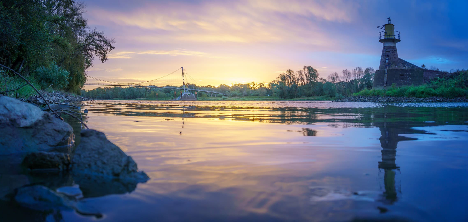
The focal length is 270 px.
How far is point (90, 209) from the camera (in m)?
1.601
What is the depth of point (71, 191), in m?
1.863
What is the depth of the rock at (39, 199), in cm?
165.5
